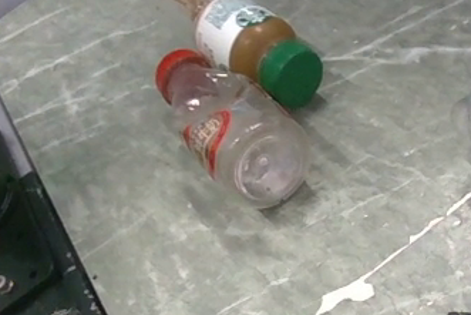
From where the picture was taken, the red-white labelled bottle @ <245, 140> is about 13.3in away.
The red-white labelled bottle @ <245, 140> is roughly 2.2in across.
